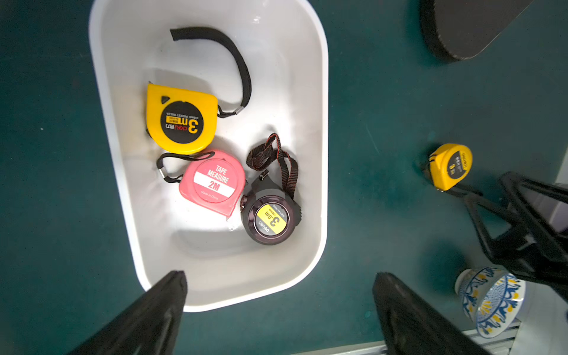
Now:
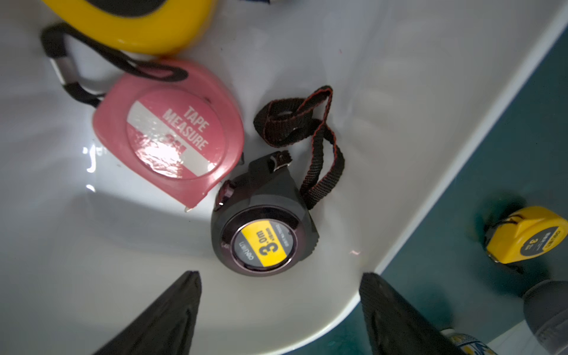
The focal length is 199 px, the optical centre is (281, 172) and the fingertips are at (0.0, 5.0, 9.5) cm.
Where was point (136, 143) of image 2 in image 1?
[199, 191]
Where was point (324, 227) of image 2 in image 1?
[302, 202]
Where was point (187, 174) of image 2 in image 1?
[223, 197]
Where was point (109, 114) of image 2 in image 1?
[186, 182]
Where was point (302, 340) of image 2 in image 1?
[302, 272]
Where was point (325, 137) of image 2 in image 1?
[284, 156]
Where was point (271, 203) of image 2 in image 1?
[265, 194]
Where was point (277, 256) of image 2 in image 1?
[281, 224]
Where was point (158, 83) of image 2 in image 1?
[203, 160]
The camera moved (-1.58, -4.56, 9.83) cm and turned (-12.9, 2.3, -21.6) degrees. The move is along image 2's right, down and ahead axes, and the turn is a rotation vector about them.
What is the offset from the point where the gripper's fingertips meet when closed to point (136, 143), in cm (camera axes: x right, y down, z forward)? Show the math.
In image 1: (199, 191)
Lens distortion: small
Corrected for the turn = (199, 191) rotated by (12.9, -2.3, 21.6) degrees = (195, 112)
Parallax in x = 195 - 136 = 59 px
Pixels from centre = 195 - 281 = -86 px
Depth = (focal length × move right - pixels from centre × move ahead) / parallax = (199 × (-1.58) - (-86) × 9.83) / 59 = (-314.42 - (-845.38)) / 59 = 530.96 / 59 = 9.0 cm
Right of the camera = (x - centre x) × depth / focal length = (136 - 281) × 9.0 / 199 = -6.6 cm
Down from the camera = (y - centre y) × depth / focal length = (143 - 172) × 9.0 / 199 = -1.3 cm
From the fingertips = (right, down, depth) - fingertips = (-6.6, -1.3, 9.0) - (0.0, 5.0, 9.5) = (-6.6, -6.3, -0.5) cm
Between the fingers? no
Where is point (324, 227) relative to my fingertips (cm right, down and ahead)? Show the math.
In image 1: (302, 202)
Lens distortion: small
Corrected for the turn = (302, 202) rotated by (12.9, -2.3, 21.6) degrees = (290, 162)
Parallax in y = 162 - 227 = -65 px
Pixels from centre = 162 - 172 = -10 px
Depth = (focal length × move down - pixels from centre × move ahead) / parallax = (199 × (-4.56) - (-10) × 9.83) / (-65) = (-907.44 - (-98.3)) / (-65) = -809.14 / (-65) = 12.4 cm
Right of the camera ≈ 2.7 cm
Down from the camera ≈ 3.2 cm
From the fingertips = (right, down, depth) - fingertips = (2.7, 3.2, 12.4) - (0.0, 5.0, 9.5) = (2.7, -1.8, 2.9) cm
Between the fingers? no
